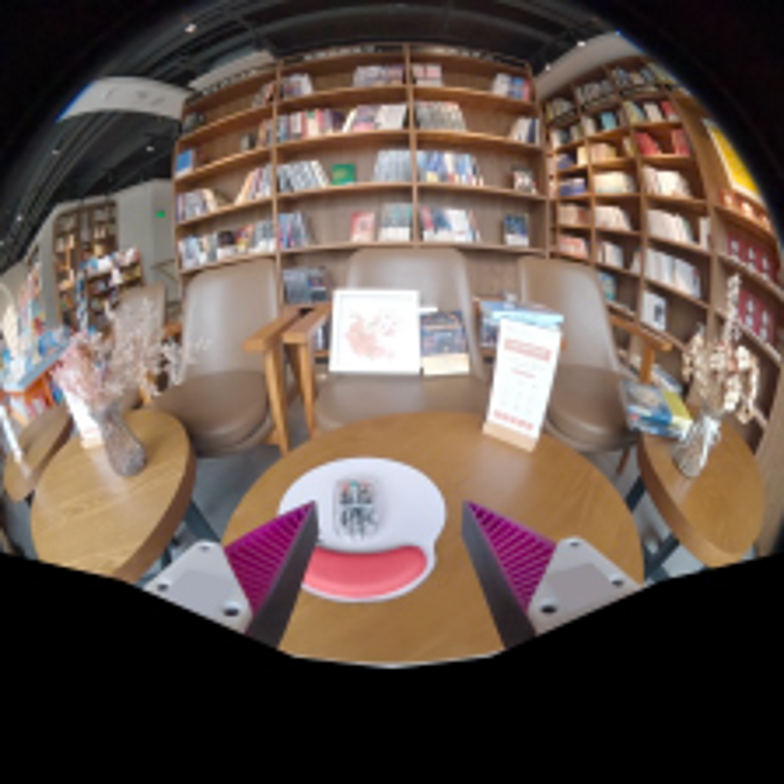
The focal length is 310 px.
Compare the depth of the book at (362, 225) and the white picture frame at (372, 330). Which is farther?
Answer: book
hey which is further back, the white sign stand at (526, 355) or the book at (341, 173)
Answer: book
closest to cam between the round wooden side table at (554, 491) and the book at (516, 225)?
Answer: round wooden side table
